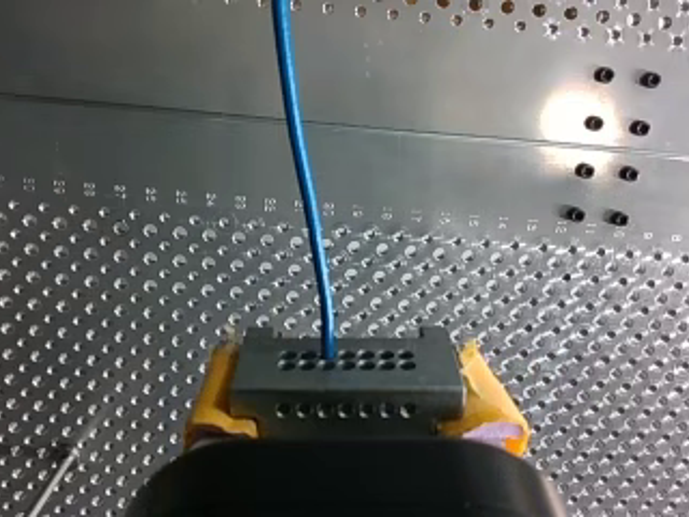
The table near x=39, y=324 lies at roughly 45.8 cm from the camera.
The surface at x=668, y=238 has a depth from the camera of 45.1 cm.
From the viewpoint of this photo, the surface at x=91, y=130 is 42.2 cm away.
Measured from the camera, the surface at x=569, y=171 is 43.7 cm away.
The range from the camera to the surface at x=666, y=100 is 42.5 cm.
Looking through the camera, the surface at x=552, y=85 is about 42.1 cm away.
